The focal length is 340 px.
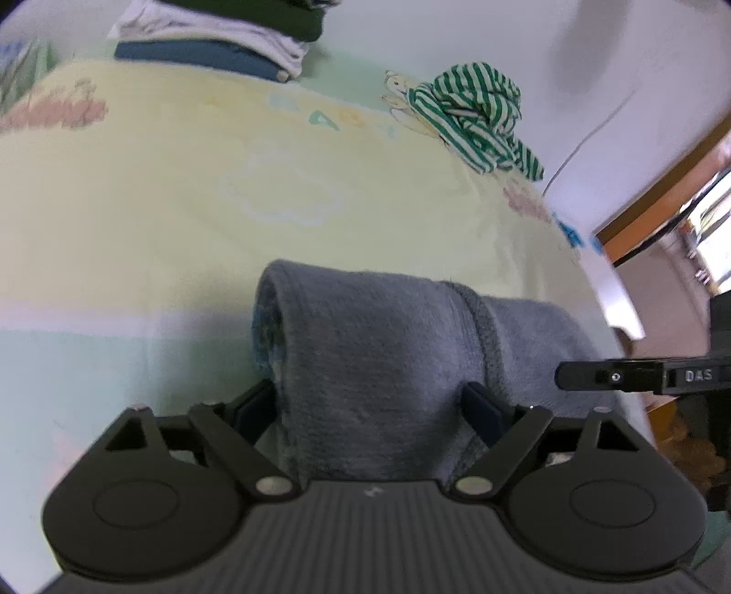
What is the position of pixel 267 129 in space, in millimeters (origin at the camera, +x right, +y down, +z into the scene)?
(-101, -161, 271)

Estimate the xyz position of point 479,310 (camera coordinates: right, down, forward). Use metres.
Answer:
(0.054, 0.003, 0.175)

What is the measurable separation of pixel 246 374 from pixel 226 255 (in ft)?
0.244

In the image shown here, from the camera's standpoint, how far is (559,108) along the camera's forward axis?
68.6 centimetres

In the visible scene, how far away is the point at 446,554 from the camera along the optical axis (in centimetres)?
4.3

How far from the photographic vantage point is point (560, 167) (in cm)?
88.9

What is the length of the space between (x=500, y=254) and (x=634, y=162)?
110.4cm

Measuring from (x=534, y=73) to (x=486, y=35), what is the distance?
0.169 meters

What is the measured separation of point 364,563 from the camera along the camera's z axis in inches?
1.64

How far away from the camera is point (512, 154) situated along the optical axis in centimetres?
49.2

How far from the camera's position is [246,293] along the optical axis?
0.181 m

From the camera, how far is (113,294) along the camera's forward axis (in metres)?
0.137

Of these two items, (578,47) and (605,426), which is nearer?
(605,426)

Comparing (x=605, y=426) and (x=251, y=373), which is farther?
(x=251, y=373)

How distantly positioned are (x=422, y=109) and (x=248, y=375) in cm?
49.5

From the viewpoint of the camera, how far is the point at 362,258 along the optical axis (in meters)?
0.243

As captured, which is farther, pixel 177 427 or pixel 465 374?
pixel 465 374

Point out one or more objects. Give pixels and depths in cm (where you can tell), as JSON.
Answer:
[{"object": "folded grey garment", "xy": [378, 347]}, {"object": "bed", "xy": [160, 196], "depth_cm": 18.1}, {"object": "striped garment", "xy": [475, 114], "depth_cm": 46.8}]
